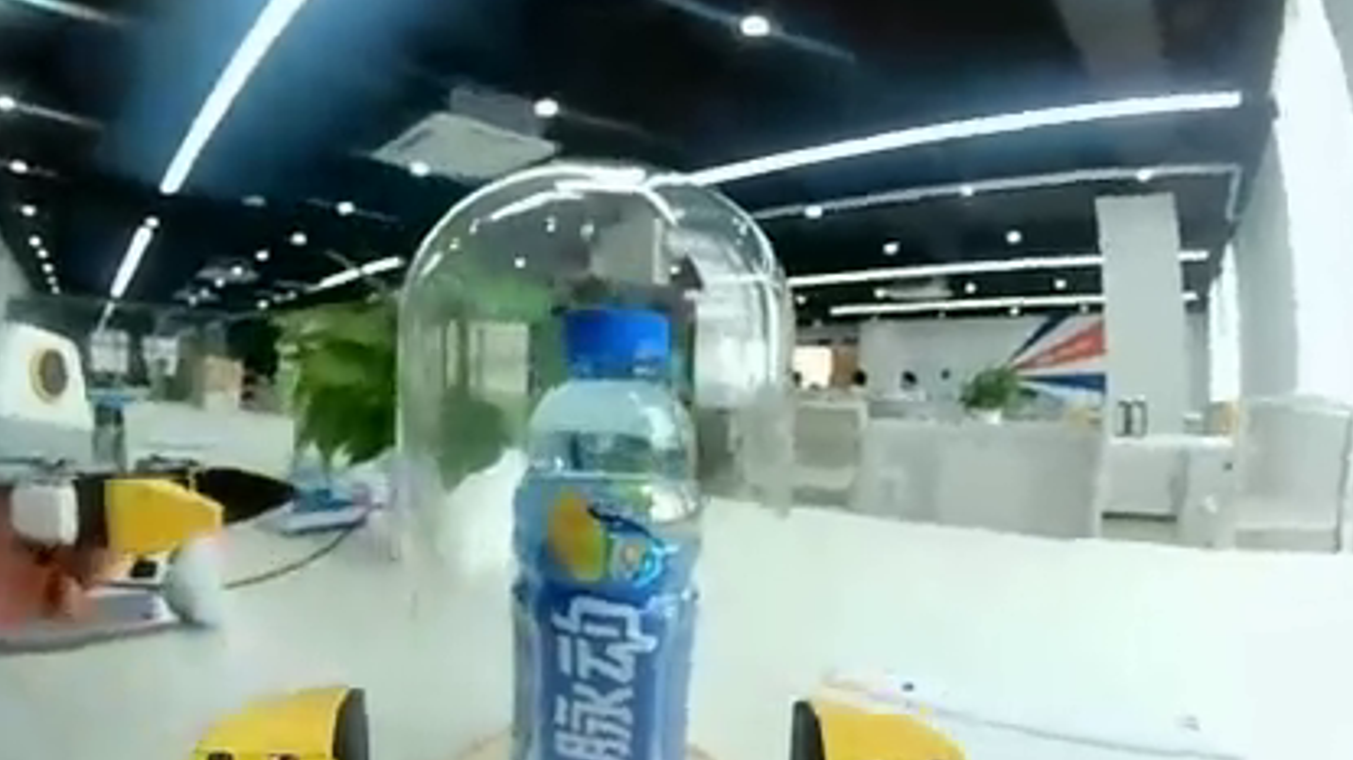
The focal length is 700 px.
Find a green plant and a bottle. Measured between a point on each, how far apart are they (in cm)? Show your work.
Green plant: at (992, 389), depth ≈ 328.5 cm
Bottle: at (608, 494), depth ≈ 22.8 cm
Difference in the image plane ≈ 220.1 cm
Depth difference = 328.5 - 22.8 = 305.7 cm
Total distance = √(difference in the image plane² + depth difference²) = √(220.1² + 305.7²) = 376.7 cm
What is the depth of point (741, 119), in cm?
381.4
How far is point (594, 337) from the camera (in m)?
0.25
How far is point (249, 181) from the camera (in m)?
4.61
